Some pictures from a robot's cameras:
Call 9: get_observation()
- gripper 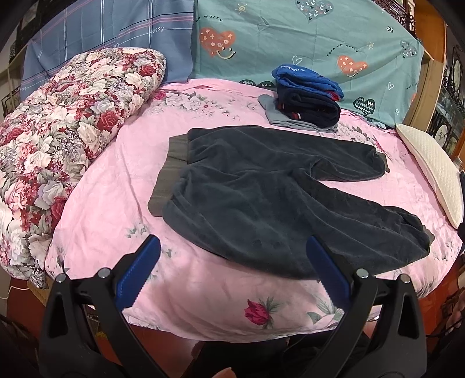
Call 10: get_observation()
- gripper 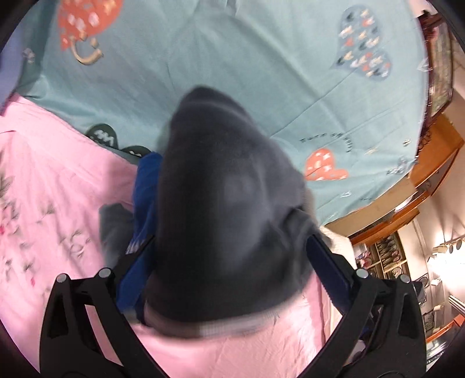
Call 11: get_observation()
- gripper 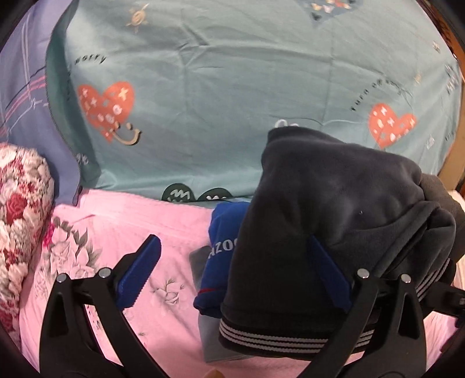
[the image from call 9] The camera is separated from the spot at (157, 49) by 544 millimetres.
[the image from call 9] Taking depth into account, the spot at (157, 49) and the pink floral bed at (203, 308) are 852 millimetres apart.
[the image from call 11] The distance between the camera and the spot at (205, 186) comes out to 350 millimetres.
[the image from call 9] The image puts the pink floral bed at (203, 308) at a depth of 158 millimetres.
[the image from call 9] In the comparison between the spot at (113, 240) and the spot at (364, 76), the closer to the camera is the spot at (113, 240).
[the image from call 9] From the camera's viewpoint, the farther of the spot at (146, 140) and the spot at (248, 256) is the spot at (146, 140).
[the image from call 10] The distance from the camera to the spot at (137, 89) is 210 millimetres.
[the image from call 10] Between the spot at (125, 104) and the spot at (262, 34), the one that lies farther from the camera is the spot at (125, 104).
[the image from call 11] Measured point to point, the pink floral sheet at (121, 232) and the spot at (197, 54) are 339 millimetres apart.
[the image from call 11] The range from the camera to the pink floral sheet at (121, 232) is 292 millimetres.
